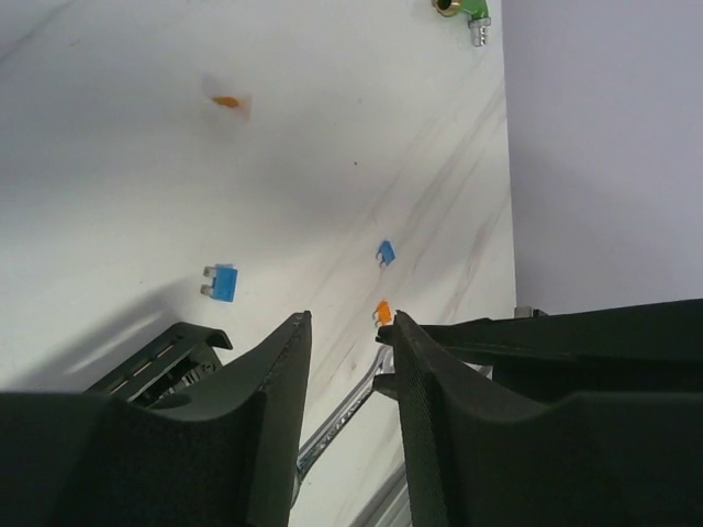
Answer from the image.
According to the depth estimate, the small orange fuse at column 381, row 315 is 36.9 cm from the camera.
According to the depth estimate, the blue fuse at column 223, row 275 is 24.1 cm from the camera.
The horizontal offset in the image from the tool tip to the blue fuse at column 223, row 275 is 6.5 cm to the left.
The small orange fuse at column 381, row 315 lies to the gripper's right.
